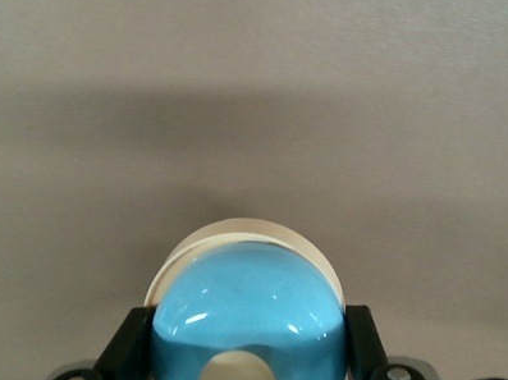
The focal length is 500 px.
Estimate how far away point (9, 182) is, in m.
0.259
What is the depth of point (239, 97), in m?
0.241
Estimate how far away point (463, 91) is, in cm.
23.2
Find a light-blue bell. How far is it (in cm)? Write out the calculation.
Position in the image: (248, 344)
Edge pixels: (153, 340), (345, 330)
Apparent span = sqrt((345 - 153)^2 + (340 - 330)^2) = 192 px
Actual span: about 5.1 cm
Depth = focal length * actual span / apparent span = 500 * 5.1 / 192 = 13.3 cm
